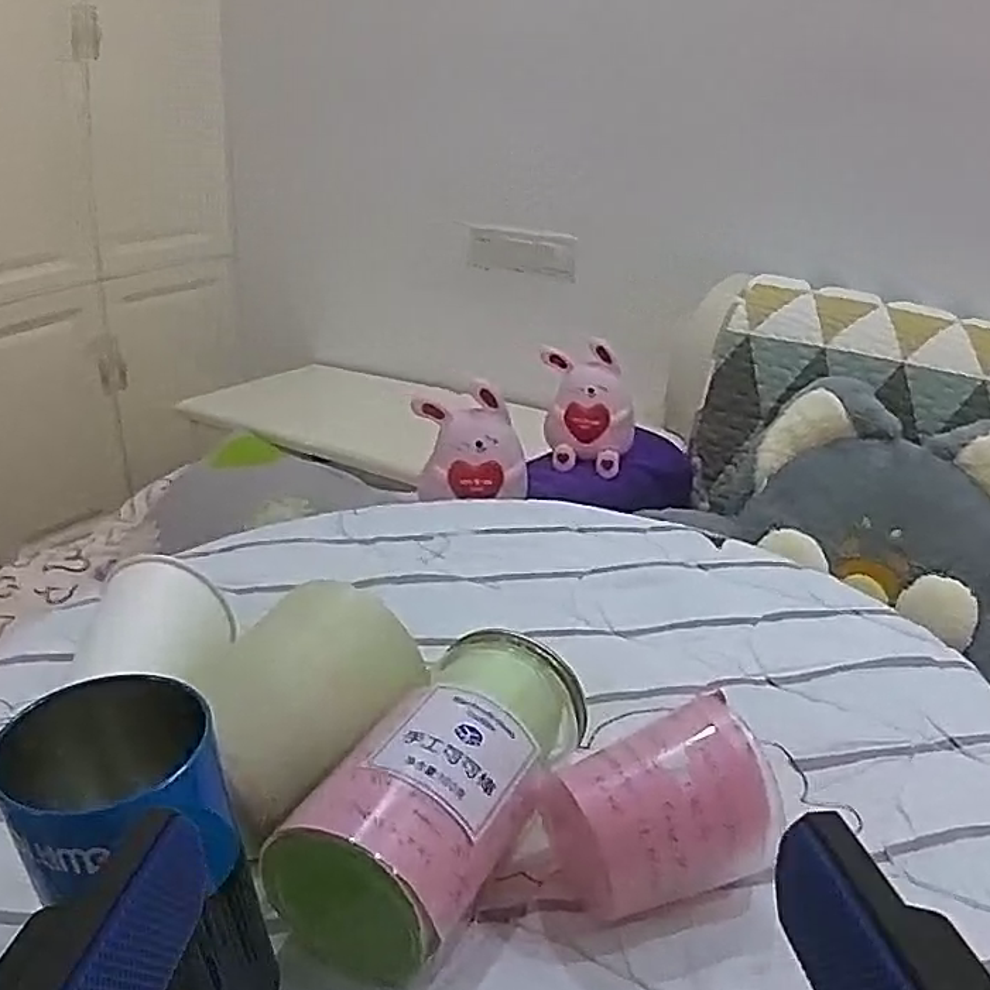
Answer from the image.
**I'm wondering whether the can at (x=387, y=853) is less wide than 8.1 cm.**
Yes.

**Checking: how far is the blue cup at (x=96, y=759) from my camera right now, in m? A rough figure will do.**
Its depth is about 0.24 m.

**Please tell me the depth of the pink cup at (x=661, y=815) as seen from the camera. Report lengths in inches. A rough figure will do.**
The pink cup at (x=661, y=815) sits about 11 in away.

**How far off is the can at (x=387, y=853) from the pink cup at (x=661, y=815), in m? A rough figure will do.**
The distance is about 0.09 m.

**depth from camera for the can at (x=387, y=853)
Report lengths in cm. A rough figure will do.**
Somewhere near 25 cm.

